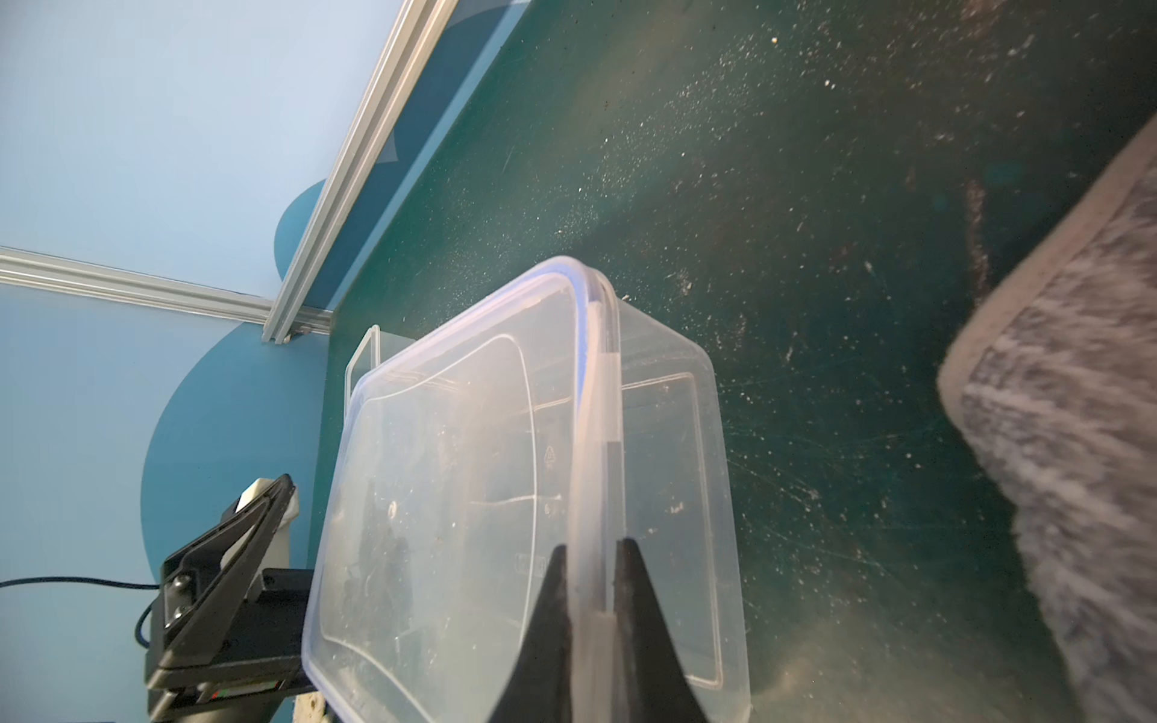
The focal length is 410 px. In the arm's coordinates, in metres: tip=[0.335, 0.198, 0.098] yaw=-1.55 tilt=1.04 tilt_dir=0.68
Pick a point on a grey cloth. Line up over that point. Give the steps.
Grey cloth: at (1050, 367)
Where the gripper would land: (754, 533)
Error right in the image ≈ 0.085 m
Error up in the image ≈ 0.043 m
Image right, in the arm's axes = (cos(yaw), sin(yaw)) = (cos(-1.55), sin(-1.55)) = (0.021, -1.000)
Image up, in the arm's axes = (-sin(yaw), cos(yaw)) = (1.000, 0.021)
Move = error right × image right + error up × image up = 0.085 × (0.021, -1.000) + 0.043 × (1.000, 0.021) = (0.045, -0.084) m
Goal = tip + move = (0.335, 0.198) + (0.045, -0.084) = (0.380, 0.114) m
Distance to move = √(0.045² + (-0.084)²) = 0.095 m
Lined up already (within 0.02 m)? 0.095 ≥ 0.02, so no
